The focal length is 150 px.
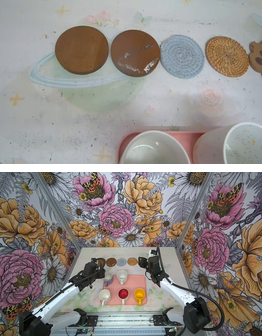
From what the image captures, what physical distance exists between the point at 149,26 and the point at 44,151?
0.333 meters

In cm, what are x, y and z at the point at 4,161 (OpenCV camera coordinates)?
(-20.2, 12.0, 23.2)

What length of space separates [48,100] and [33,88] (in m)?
0.037

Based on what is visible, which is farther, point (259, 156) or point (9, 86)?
point (9, 86)

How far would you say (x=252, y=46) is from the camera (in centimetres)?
38.3

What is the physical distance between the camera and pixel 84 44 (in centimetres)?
32.5

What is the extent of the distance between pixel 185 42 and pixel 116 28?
0.554 feet

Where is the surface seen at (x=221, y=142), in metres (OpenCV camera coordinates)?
(0.114, 0.072, 0.183)

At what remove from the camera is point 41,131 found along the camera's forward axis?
25.6 centimetres

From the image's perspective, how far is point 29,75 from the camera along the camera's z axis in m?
0.297

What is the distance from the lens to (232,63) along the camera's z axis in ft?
1.161

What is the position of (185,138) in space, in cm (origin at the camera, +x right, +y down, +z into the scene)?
(10.2, 9.8, 27.0)

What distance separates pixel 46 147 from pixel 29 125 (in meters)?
0.050

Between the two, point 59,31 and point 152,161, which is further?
point 59,31

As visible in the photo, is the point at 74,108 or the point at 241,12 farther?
the point at 241,12

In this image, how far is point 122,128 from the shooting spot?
271mm

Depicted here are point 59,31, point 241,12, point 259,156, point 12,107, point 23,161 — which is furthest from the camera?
point 241,12

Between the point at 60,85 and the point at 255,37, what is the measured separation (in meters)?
0.495

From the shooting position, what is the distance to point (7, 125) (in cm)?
25.5

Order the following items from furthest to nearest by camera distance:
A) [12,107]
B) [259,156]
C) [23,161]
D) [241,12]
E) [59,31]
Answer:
[241,12], [59,31], [12,107], [23,161], [259,156]

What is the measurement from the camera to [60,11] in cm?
37.4

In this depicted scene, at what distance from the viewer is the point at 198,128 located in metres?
0.286

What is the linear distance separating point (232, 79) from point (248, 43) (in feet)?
0.413
